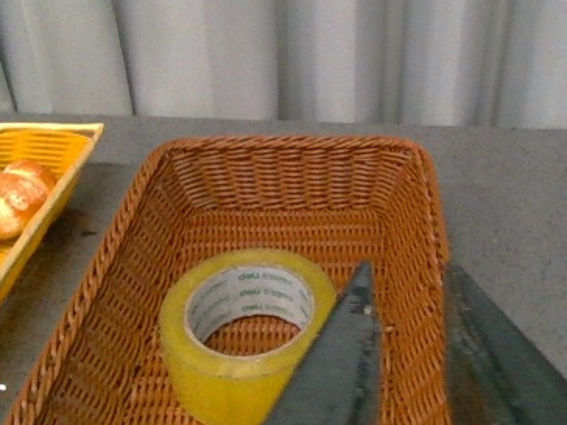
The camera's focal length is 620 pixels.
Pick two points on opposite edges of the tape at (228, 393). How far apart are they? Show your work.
Physical size ≈ 11.5 cm
Edge pixels: (184, 407), (280, 251)
Apparent size = sqrt((280 - 184)^2 + (407 - 251)^2) = 183 px
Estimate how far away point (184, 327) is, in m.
0.368
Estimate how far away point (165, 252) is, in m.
0.492
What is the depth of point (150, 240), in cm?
48.0
